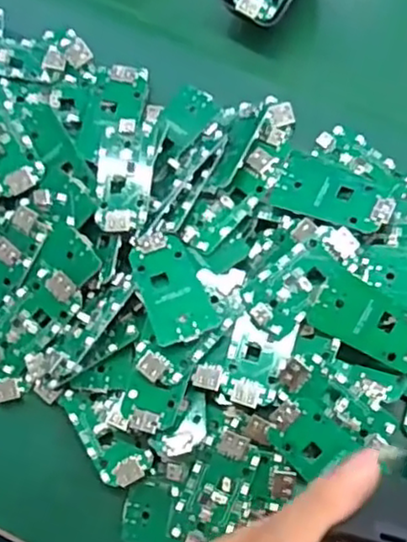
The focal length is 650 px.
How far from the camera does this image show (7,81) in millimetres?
394

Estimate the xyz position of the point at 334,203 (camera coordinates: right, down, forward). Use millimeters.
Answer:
(69, -34, 344)

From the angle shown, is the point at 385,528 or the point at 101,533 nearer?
the point at 385,528

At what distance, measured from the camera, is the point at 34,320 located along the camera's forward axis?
0.36m

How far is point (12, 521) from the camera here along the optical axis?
0.33 metres

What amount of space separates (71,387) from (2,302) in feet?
0.19

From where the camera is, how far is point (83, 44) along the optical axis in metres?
0.42

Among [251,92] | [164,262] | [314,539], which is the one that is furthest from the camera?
[251,92]

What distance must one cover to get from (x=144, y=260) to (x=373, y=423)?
146mm

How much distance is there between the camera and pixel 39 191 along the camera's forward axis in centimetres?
37.0

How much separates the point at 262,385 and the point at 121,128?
0.16 metres

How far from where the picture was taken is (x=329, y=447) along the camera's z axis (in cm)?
30.6

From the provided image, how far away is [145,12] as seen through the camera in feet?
1.49

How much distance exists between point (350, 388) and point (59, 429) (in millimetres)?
155

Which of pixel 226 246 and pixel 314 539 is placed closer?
pixel 314 539

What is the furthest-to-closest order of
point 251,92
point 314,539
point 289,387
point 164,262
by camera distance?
point 251,92 > point 164,262 > point 289,387 > point 314,539

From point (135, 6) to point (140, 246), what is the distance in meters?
0.19

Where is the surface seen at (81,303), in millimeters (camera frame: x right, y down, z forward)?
(-64, 19, 353)

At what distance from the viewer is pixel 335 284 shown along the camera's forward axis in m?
0.32

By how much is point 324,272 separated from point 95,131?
5.94 inches

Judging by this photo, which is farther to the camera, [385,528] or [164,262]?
[164,262]

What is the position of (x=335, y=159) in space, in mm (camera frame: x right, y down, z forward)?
(77, -62, 379)

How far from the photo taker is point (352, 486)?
19.0 centimetres
